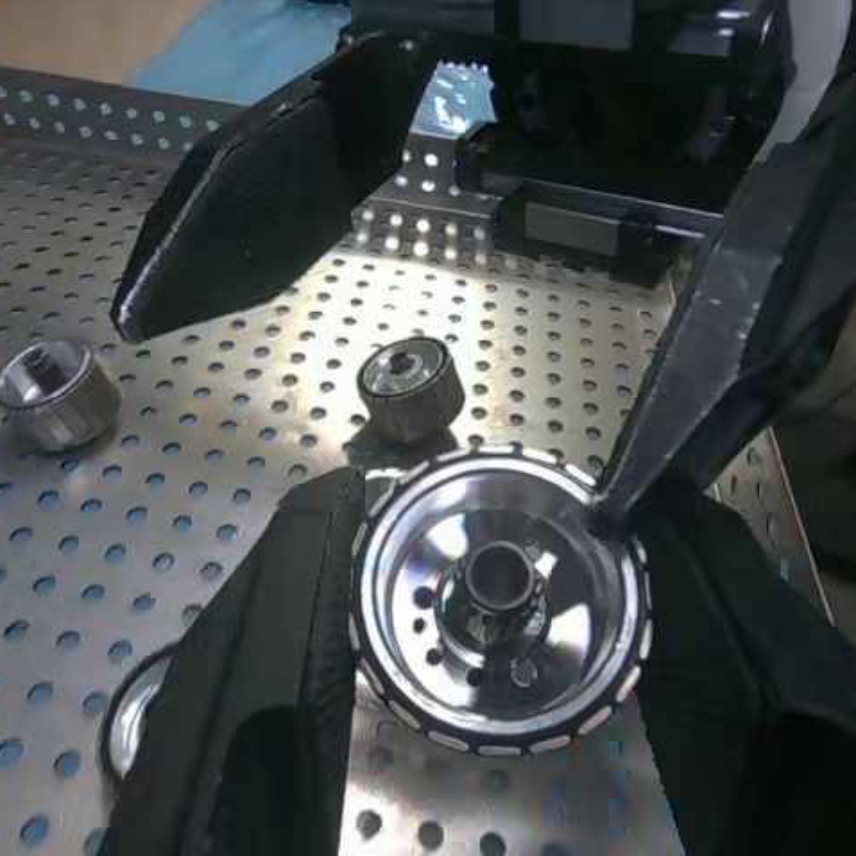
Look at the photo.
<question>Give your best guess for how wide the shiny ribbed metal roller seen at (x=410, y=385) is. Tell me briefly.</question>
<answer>About 32 millimetres, judging by the image.</answer>
